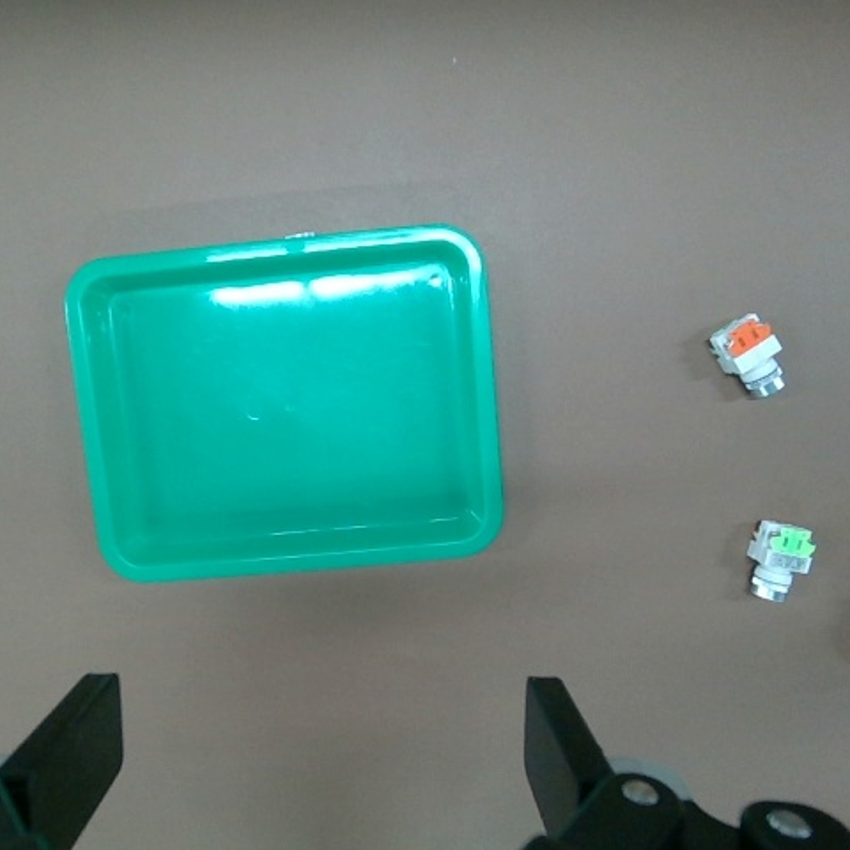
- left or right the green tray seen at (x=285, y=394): left
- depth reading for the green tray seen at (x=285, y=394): 57.1 cm
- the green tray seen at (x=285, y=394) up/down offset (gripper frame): 5.8 cm up
